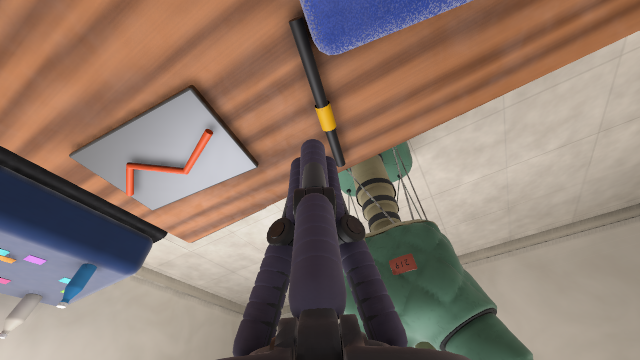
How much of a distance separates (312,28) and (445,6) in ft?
0.46

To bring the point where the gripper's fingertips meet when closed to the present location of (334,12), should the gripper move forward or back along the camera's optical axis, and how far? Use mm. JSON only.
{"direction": "forward", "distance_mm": 102}

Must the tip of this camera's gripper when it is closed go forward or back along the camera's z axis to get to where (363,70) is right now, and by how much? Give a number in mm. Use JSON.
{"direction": "forward", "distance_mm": 190}

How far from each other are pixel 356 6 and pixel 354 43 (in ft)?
0.11

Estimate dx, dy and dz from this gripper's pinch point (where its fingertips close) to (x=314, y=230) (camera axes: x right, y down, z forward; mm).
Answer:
(2, 20, -66)

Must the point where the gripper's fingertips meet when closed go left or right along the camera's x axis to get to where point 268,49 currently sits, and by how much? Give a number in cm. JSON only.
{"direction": "left", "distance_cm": 6.3}

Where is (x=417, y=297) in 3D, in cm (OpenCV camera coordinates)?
(23.0, 27.7, 54.7)

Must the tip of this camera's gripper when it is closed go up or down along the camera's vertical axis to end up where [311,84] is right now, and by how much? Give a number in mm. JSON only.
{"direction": "up", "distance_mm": 124}

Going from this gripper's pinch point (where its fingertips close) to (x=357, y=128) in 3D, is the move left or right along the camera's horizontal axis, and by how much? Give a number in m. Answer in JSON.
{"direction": "right", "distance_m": 0.066}

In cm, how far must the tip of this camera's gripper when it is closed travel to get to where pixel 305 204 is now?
5.4

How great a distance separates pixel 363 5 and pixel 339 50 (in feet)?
0.16

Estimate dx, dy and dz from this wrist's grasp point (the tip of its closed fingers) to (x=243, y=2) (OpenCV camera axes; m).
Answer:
(-0.084, -0.197, 0.132)

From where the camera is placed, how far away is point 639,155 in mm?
1543

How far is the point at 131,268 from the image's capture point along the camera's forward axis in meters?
1.32

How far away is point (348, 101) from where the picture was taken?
0.35 metres

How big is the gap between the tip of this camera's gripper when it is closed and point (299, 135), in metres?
0.27

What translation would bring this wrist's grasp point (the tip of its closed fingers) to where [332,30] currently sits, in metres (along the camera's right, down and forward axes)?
(0.017, -0.153, 0.113)

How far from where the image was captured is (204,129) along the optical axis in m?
0.36

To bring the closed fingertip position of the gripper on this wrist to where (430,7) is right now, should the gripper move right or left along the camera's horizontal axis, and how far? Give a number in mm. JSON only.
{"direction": "right", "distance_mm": 117}

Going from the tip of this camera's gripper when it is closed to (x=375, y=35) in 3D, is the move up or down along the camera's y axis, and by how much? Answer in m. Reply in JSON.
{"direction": "up", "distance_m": 0.154}
